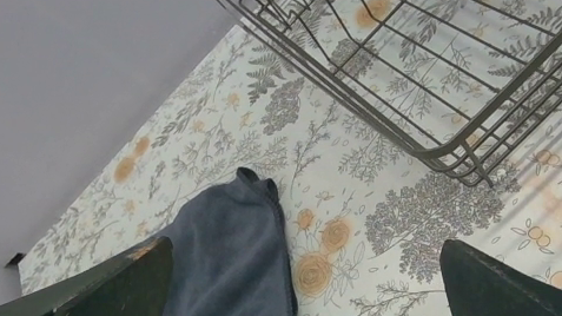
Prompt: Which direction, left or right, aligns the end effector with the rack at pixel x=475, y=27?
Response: Right.

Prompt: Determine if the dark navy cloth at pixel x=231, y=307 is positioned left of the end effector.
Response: Yes.

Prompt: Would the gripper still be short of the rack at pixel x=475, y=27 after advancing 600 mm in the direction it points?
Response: No.

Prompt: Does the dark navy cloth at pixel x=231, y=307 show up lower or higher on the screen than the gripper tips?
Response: Lower.

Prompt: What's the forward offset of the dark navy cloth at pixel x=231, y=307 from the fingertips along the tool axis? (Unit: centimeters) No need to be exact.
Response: Approx. 11 cm.

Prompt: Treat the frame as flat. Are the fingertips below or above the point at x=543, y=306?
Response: Above.

